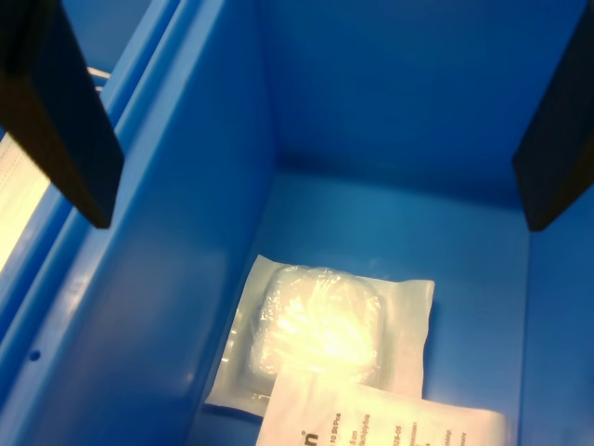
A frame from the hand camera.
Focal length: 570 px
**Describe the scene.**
Two dark gripper fingers reach in from the upper corners over a blue bin. Two pale packets lie overlapping at the bottom: one has a clear, crinkled front, and the other has printed text and is partly cut off by the photo's lower edge.

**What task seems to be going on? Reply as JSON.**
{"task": "picking packets from or placing them into a bin"}

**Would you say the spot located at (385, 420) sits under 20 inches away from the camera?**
yes

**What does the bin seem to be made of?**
The bin seems to be made of smooth, hard plastic.

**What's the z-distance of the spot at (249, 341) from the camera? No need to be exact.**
10 inches

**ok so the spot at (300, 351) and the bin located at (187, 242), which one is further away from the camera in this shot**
the spot at (300, 351)

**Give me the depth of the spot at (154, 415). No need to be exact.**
8 inches

